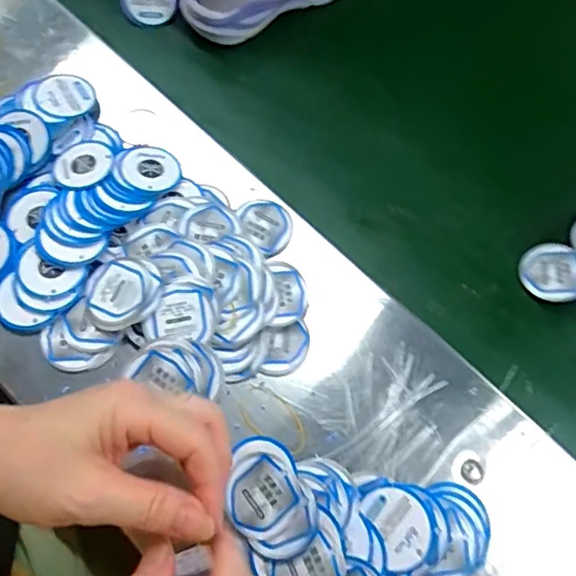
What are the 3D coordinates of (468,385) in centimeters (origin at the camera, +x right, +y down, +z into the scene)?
(12.7, 6.7, 41.1)

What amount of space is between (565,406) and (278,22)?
41.4 cm

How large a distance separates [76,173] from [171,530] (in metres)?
0.276

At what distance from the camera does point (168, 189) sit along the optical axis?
436 millimetres

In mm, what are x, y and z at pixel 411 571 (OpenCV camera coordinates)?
(72, 165, 352)

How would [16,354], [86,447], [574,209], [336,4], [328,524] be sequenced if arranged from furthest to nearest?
1. [336,4]
2. [574,209]
3. [16,354]
4. [328,524]
5. [86,447]

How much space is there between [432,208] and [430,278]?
0.066m

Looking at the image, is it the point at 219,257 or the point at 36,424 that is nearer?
the point at 36,424

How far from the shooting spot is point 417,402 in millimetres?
402

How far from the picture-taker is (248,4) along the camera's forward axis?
1.598 ft

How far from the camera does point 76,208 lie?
41.1 cm

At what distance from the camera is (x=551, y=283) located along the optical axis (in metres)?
0.455

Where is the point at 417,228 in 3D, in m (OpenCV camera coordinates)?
(0.109, -0.050, 0.480)

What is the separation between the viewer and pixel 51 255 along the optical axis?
0.404 m

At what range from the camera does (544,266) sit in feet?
1.514

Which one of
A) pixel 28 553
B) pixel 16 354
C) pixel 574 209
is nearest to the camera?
pixel 16 354

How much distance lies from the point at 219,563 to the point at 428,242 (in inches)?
11.87

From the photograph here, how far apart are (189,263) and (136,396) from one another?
0.154 m

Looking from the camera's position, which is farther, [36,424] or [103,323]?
[103,323]

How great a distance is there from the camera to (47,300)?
1.306ft

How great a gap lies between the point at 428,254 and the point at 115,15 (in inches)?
14.22

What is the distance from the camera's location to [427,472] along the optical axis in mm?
391

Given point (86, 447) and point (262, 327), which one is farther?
point (262, 327)
